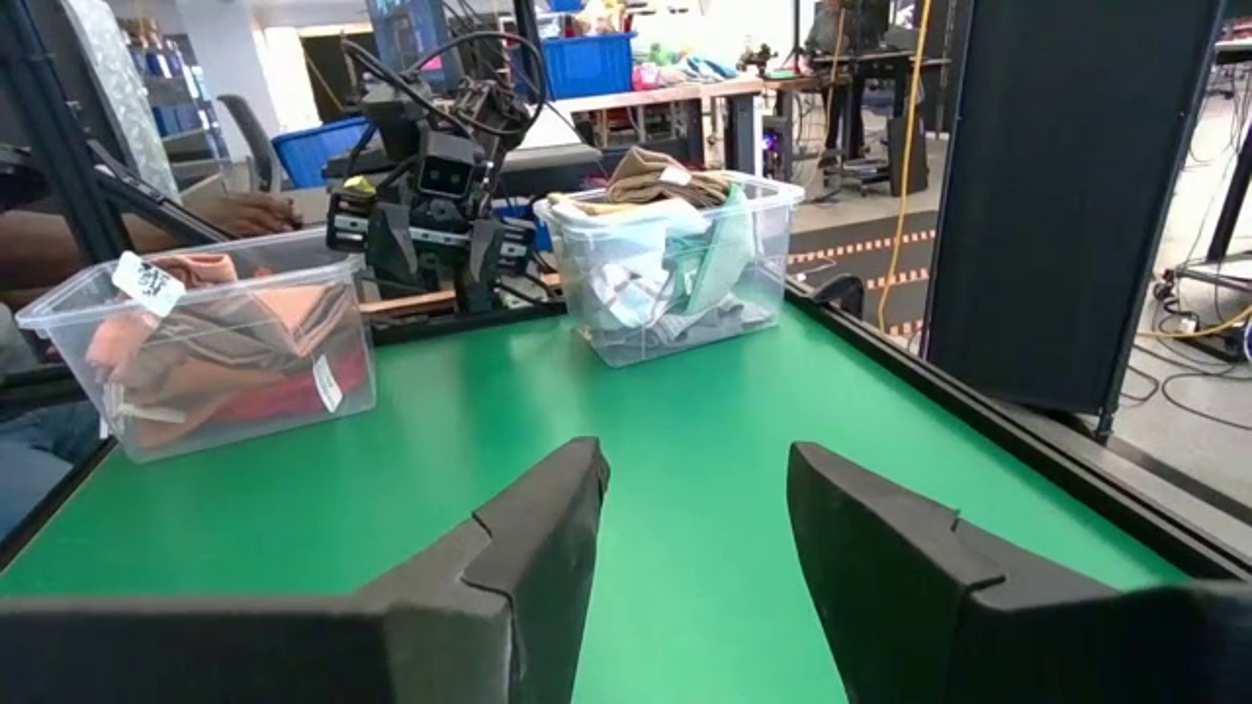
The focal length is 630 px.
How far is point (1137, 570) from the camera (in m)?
0.356
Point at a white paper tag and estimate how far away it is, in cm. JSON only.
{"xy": [141, 280], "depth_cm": 50.4}
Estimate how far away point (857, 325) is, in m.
0.664
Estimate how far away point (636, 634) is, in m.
0.348
